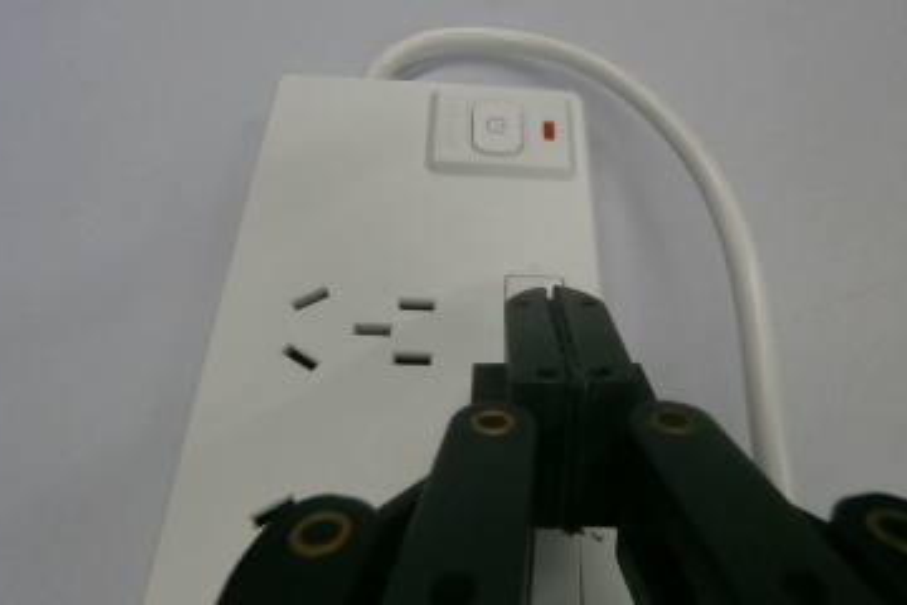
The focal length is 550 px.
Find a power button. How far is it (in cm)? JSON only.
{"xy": [495, 114], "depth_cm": 14.6}
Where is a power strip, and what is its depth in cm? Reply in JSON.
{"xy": [416, 207], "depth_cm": 13.3}
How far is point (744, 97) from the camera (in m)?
0.195
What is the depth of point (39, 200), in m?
0.155
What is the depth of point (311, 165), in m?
0.137
